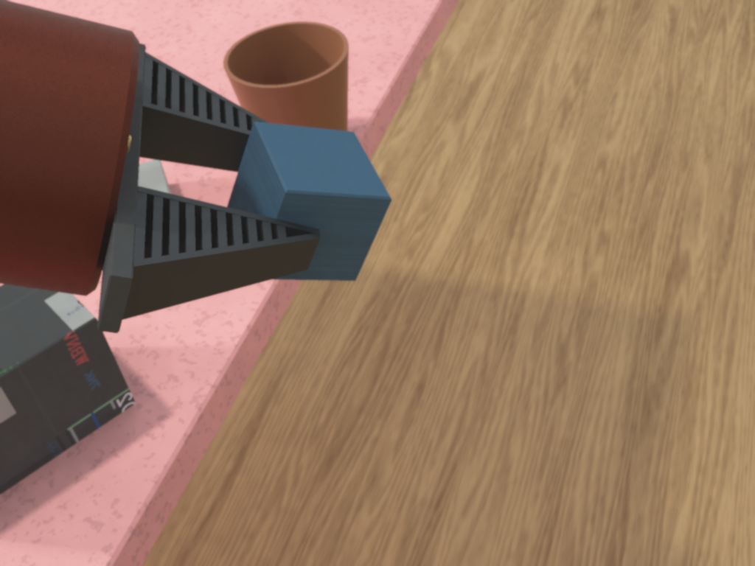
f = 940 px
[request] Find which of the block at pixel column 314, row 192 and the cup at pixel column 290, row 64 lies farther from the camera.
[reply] the cup
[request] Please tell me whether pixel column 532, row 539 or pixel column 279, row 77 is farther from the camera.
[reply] pixel column 532, row 539
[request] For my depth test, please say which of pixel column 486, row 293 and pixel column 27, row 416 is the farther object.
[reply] pixel column 486, row 293
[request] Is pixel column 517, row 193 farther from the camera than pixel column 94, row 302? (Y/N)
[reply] Y
